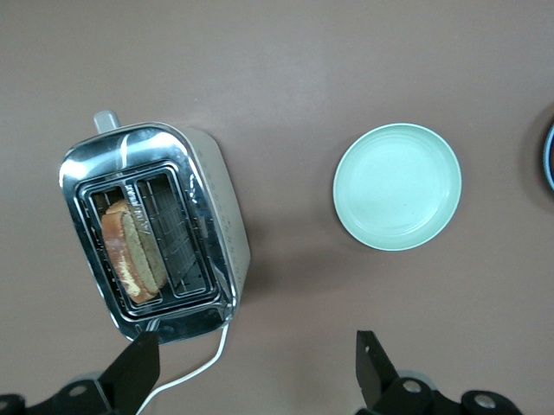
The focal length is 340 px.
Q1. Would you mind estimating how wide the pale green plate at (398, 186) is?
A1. 20.2 centimetres

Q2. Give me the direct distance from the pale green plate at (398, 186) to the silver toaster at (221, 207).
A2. 29.6 centimetres

